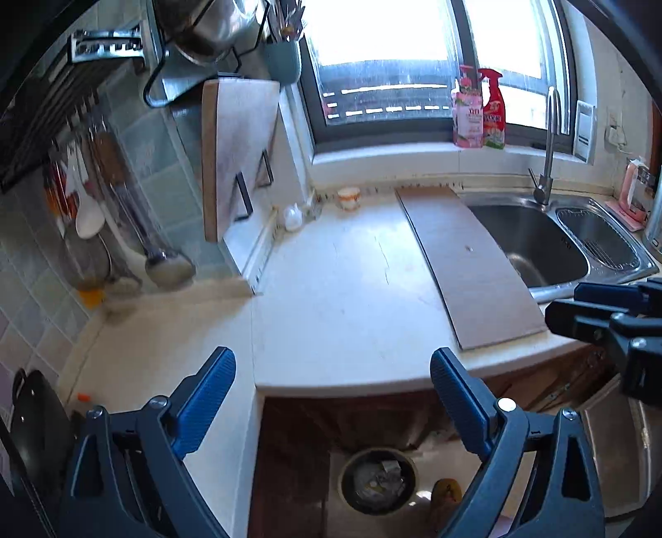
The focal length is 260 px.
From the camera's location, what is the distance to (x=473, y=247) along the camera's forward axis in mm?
435

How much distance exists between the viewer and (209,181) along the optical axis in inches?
10.94

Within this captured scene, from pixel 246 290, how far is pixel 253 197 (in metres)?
0.210

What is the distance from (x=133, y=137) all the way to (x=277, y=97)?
309mm

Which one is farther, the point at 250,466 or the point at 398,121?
the point at 398,121

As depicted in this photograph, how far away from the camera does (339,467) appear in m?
0.770

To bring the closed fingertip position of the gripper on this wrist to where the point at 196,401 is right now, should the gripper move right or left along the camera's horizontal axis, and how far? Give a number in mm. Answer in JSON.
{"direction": "left", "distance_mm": 46}

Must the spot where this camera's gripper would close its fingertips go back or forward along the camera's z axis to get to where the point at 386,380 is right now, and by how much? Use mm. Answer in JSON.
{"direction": "forward", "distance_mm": 167}

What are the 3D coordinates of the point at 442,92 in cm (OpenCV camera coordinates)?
(37.0, -61.3, 60.5)

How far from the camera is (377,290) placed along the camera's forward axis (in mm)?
415

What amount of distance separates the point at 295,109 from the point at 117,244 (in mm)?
526

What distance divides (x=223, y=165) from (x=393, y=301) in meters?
0.317

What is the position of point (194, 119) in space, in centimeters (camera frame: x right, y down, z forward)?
(-18.5, -22.1, 26.3)

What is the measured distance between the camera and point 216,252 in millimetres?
415

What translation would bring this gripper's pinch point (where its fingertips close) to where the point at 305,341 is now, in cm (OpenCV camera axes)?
(-3.5, 5.4, 23.8)

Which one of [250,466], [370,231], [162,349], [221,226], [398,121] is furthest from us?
[398,121]

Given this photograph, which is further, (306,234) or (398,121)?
(398,121)

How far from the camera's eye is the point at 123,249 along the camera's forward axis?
34.7cm

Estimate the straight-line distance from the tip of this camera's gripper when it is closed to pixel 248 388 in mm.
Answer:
251

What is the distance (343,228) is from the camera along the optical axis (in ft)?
1.897

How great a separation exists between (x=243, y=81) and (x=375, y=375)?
1.423ft

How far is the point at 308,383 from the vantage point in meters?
0.316

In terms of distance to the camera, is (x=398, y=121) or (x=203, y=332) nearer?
(x=203, y=332)

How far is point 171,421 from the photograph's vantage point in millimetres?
61

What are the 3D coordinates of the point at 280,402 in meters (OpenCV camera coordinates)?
(-0.076, 0.191, 0.363)

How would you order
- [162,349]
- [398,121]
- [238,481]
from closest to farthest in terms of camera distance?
[238,481], [162,349], [398,121]

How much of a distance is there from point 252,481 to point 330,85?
3.154 ft
